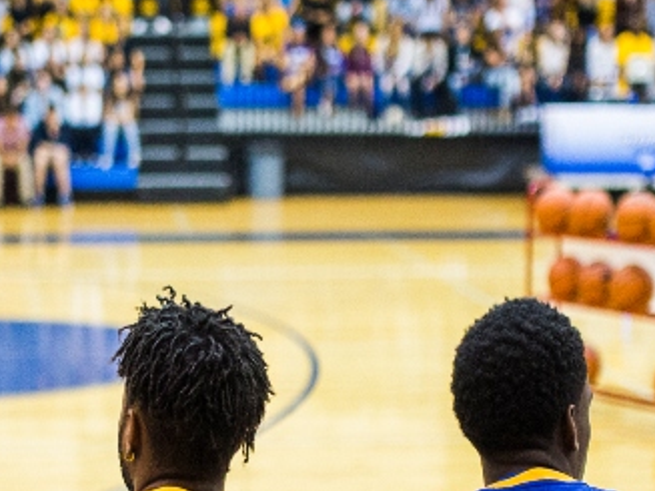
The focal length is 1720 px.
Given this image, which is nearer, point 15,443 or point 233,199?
point 15,443

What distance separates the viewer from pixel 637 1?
24.4 m

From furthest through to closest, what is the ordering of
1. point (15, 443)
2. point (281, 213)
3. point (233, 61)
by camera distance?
1. point (233, 61)
2. point (281, 213)
3. point (15, 443)

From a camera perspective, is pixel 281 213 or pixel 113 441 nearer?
pixel 113 441

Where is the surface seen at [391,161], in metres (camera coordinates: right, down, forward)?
(0.84, -1.10, 22.72)

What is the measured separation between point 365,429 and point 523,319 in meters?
5.48

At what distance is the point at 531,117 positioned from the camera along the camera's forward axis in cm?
2296

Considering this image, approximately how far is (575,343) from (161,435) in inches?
28.1

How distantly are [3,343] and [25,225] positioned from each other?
7.55 metres

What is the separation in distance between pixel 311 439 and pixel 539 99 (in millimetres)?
15754

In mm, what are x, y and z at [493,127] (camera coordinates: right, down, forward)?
(2171, -1536, 22637)

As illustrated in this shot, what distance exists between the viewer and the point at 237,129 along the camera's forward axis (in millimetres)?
22539

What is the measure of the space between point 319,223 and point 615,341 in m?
7.71

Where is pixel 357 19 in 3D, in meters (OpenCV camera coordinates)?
(0.41, -3.13, 24.14)

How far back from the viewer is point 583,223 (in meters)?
8.82

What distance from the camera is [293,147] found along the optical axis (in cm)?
2261

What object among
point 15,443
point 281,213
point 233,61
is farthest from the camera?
point 233,61

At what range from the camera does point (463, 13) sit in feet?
80.0

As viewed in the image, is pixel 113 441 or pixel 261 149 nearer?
pixel 113 441

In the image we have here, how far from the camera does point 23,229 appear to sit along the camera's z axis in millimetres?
17813

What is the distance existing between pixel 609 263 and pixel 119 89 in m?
13.7

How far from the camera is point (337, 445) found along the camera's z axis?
7.96 metres

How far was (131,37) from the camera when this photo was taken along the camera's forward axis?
78.1 feet
